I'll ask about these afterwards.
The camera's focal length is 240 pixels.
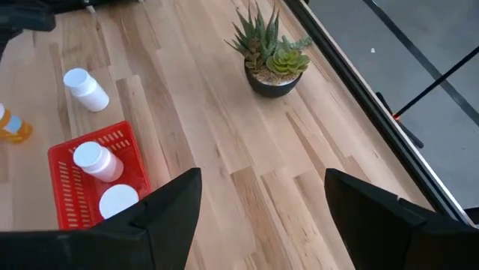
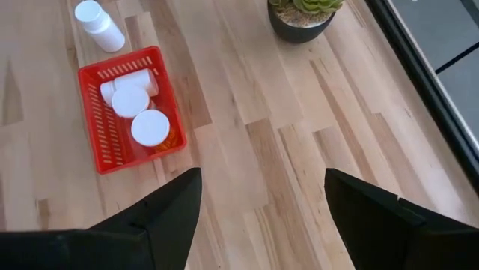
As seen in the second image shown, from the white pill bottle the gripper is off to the right.
